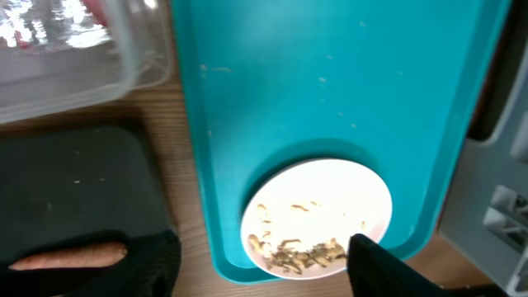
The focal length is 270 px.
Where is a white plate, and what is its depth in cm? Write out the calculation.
Location: (318, 205)
Edges: (257, 265), (371, 171)
Size in the image = sqrt((371 - 257)^2 + (265 - 171)^2) = 148 px
Real size: about 18.4 cm
Distance from the camera = focal length * real size / size in the image = 270 * 18.4 / 148 = 33.6 cm
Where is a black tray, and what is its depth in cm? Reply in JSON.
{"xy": [82, 181], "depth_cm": 28.3}
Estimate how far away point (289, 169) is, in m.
0.298
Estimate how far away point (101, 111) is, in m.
0.255
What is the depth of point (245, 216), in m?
0.311
